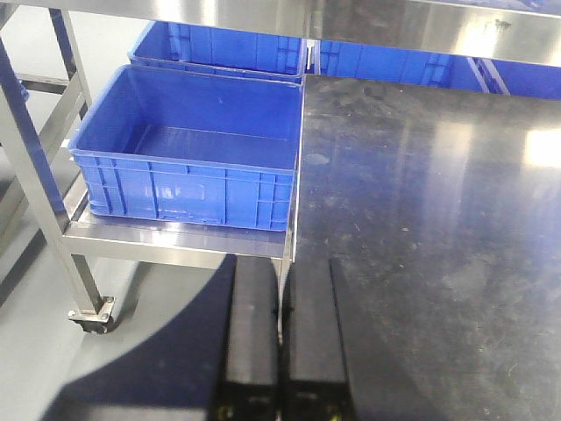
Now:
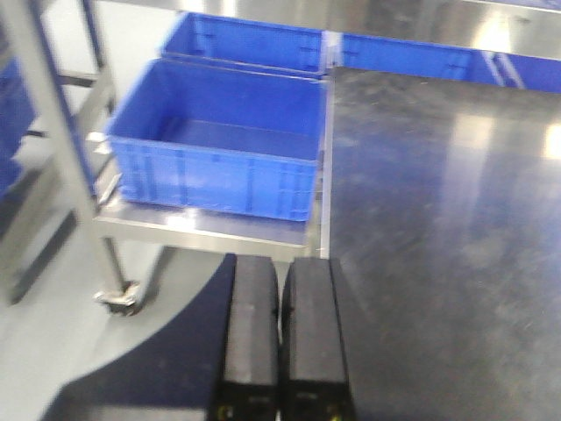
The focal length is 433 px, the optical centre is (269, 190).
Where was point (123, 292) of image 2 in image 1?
[97, 309]
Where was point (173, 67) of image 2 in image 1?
[144, 74]
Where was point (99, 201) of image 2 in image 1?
[69, 216]
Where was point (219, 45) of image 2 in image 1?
[195, 47]
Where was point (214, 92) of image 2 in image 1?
[189, 98]
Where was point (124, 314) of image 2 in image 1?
[99, 331]
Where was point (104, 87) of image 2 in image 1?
[79, 92]
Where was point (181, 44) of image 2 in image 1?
[152, 48]
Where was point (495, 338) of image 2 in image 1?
[481, 385]
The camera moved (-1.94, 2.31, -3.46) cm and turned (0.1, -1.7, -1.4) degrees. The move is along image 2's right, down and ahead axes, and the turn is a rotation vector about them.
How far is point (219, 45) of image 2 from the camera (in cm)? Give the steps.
In image 1: (195, 47)
Lens distortion: small
Without the rotation = (195, 47) rotated by (-0.1, 1.7, 1.4) degrees = (212, 47)
Disparity in x = 212 − 219 = -7 px, too small to triangulate
Estimated depth ≈ 137.2 cm
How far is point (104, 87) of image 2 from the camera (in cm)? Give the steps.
In image 1: (79, 92)
Lens distortion: small
Without the rotation = (79, 92) rotated by (-0.1, 1.7, 1.4) degrees = (97, 90)
Disparity in x = 97 − 104 = -7 px, too small to triangulate
Estimated depth ≈ 163.1 cm
